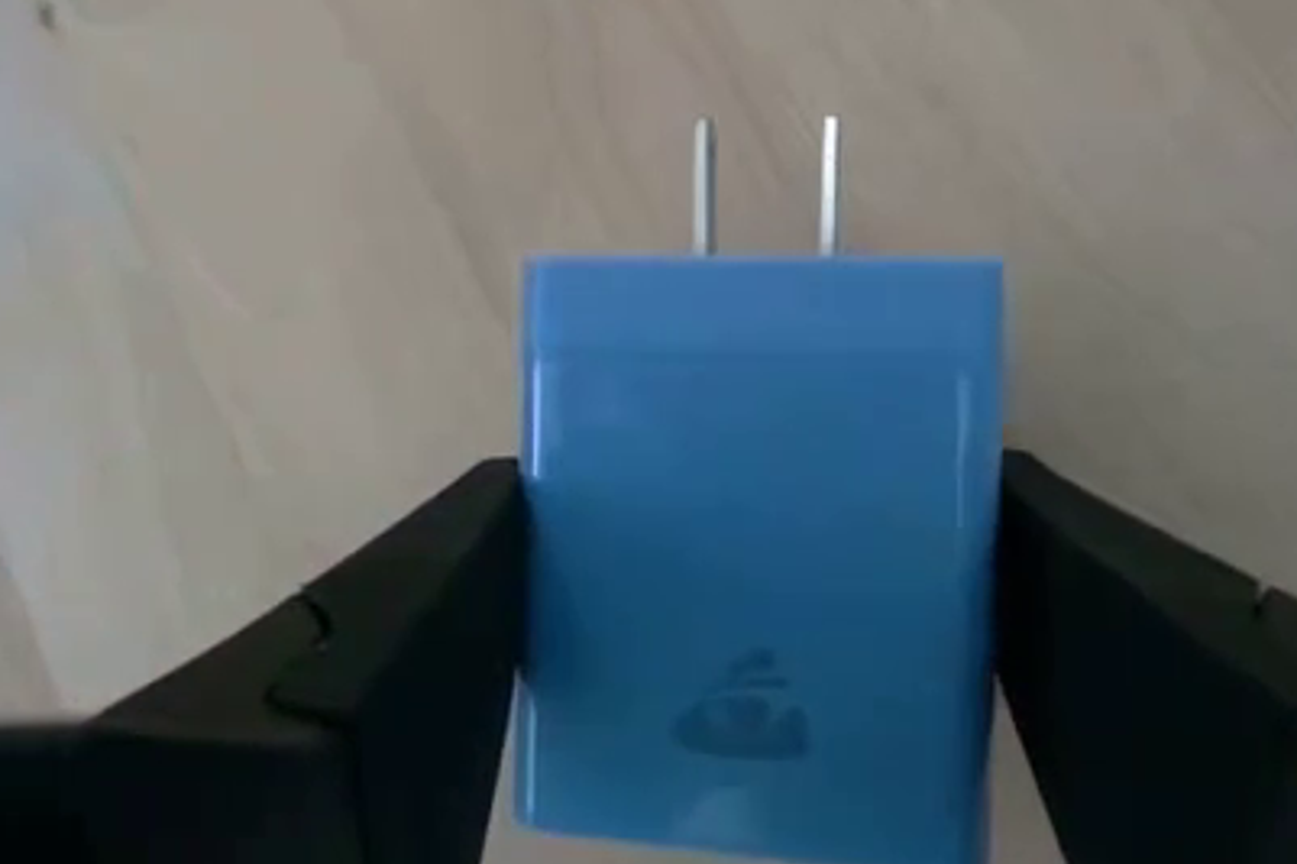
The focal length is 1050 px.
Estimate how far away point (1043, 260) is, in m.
0.123
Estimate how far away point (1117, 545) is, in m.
0.082
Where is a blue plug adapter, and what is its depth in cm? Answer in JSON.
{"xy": [761, 558], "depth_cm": 9.1}
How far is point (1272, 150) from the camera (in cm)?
11.6
